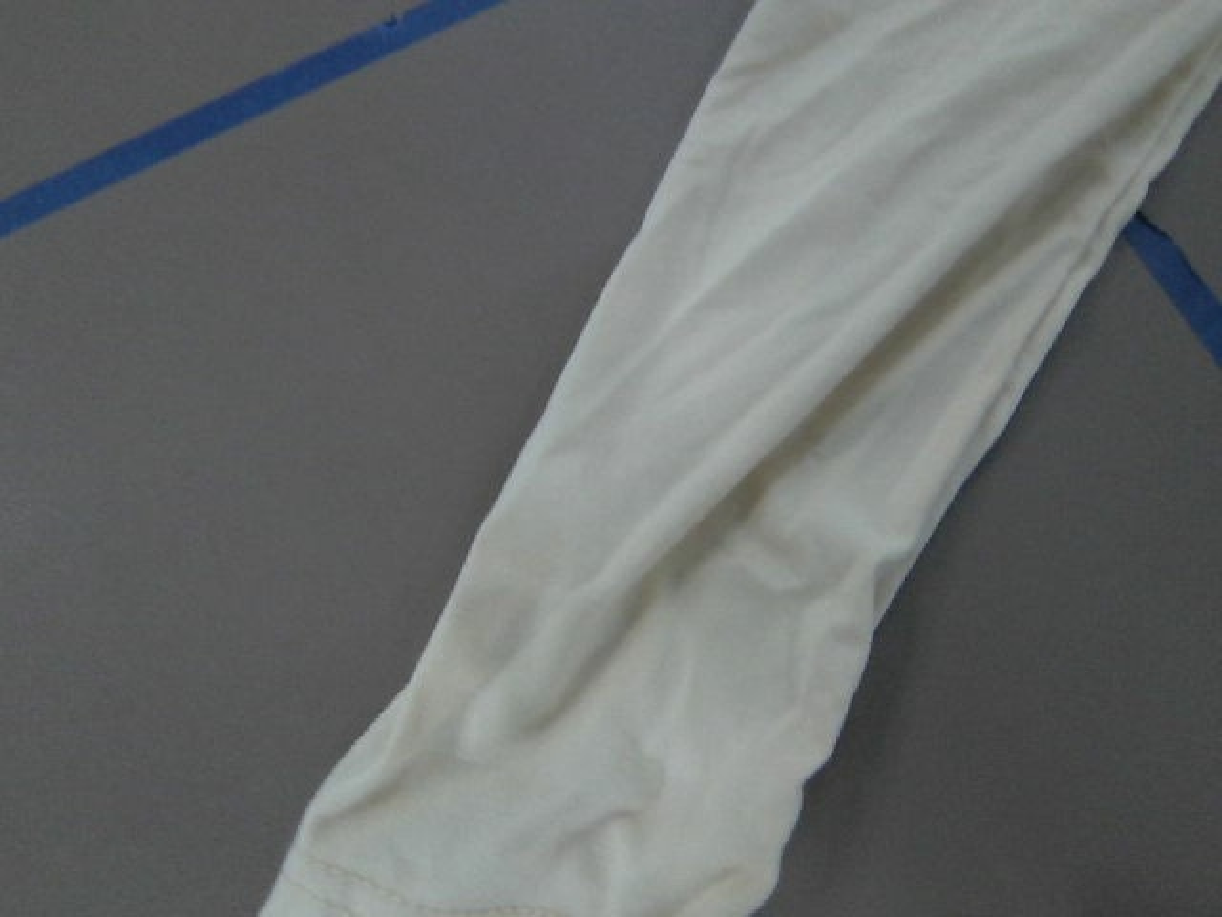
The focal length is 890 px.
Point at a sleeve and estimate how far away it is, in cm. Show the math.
Pixel: (902, 182)
Opposite edges: (569, 363), (914, 555)
Apparent size = √((914 − 569)² + (555 − 363)²) = 395 px
True size ≈ 8.8 cm
Depth = focal length × true size ÷ apparent size = 890 × 8.8 ÷ 395 = 19.8 cm
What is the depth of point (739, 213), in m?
0.214
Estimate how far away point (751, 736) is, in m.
0.185
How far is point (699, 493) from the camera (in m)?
0.196
